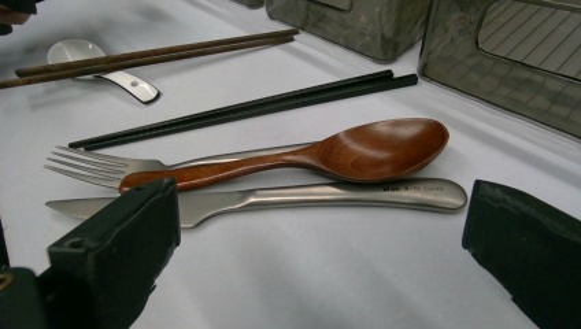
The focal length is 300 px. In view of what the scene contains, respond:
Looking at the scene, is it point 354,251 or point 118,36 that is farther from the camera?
point 118,36

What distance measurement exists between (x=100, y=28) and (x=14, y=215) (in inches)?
10.32

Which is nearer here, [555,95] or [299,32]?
[555,95]

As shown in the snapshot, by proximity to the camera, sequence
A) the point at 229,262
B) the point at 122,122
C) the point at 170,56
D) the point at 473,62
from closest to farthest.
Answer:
the point at 229,262
the point at 473,62
the point at 122,122
the point at 170,56

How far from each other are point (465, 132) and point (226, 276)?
15.1 centimetres

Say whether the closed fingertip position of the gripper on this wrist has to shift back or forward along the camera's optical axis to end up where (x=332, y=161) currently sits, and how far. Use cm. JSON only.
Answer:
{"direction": "forward", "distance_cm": 4.1}

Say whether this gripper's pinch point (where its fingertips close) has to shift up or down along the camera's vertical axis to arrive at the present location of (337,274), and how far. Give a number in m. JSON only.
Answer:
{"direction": "down", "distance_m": 0.042}

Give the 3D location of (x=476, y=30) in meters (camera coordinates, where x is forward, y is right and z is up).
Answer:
(0.161, 0.101, 0.073)

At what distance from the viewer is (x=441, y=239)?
0.440 feet

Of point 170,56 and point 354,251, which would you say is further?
point 170,56

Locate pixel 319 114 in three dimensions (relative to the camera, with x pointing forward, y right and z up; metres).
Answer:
(0.197, 0.020, 0.033)

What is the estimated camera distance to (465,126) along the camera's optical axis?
173 mm

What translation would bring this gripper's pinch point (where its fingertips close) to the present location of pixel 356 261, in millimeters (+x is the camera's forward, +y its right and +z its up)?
(22, 21, -37)

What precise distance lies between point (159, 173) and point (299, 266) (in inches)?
3.84

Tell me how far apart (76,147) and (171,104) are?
7.4cm

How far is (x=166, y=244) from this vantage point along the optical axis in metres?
0.073

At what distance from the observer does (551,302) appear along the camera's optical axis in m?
0.063

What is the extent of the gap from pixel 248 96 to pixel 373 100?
90 millimetres

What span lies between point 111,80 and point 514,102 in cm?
29.0

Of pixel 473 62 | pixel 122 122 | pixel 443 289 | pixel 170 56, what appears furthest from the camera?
pixel 170 56

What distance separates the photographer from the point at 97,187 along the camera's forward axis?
0.612 feet

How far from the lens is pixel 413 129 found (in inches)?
5.95

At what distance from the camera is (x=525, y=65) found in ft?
0.502

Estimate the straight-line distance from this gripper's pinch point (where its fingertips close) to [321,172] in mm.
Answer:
53

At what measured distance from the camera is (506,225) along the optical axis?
7.2 centimetres

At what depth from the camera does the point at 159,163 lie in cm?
18.8

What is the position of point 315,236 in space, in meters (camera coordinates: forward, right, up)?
(0.144, 0.012, -0.035)
